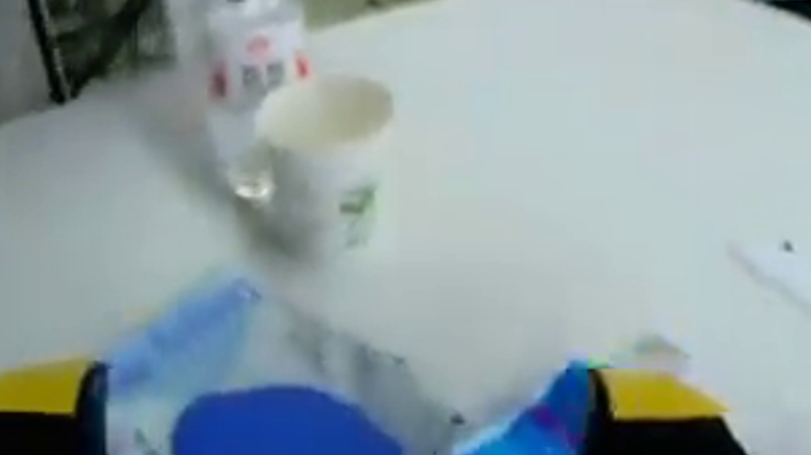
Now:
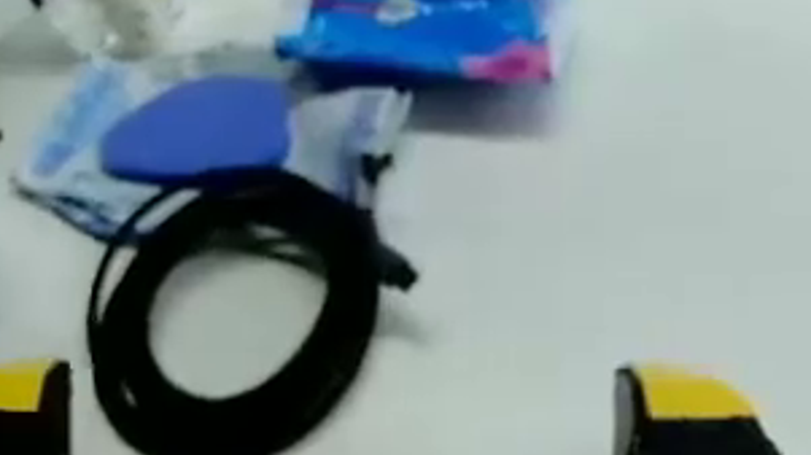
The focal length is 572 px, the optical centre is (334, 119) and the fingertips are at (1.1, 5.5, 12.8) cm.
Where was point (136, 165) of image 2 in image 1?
out of view
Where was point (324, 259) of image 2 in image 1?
out of view
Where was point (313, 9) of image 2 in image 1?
[502, 428]
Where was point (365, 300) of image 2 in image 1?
out of view
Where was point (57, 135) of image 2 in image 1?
[145, 348]
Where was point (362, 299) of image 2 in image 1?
out of view
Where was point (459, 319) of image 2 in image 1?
out of view
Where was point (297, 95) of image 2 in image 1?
out of view
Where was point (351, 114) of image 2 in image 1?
out of view
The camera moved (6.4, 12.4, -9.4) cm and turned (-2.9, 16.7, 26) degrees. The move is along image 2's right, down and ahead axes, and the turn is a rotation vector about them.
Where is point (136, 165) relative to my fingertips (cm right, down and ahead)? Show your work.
Match in image 1: out of view, so can't triangulate
Depth by eye ~ 26.5 cm
Right of the camera ~ -9.6 cm
Down from the camera ~ 2.2 cm
Offset = (right, down, depth) - fingertips = (-9.6, 2.2, 26.5) - (1.1, 5.5, 12.8) = (-10.7, -3.3, 13.7) cm
Between the fingers? no
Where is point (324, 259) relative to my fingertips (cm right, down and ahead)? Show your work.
Match in image 1: out of view, so can't triangulate
Depth by eye ~ 18.4 cm
Right of the camera = (x - centre x) * depth / focal length = (324 - 334) * 18.4 / 572 = -0.3 cm
Down from the camera = (y - centre y) * depth / focal length = (259 - 119) * 18.4 / 572 = 4.5 cm
Offset = (right, down, depth) - fingertips = (-0.3, 4.5, 18.4) - (1.1, 5.5, 12.8) = (-1.4, -1.0, 5.6) cm
Between the fingers? no
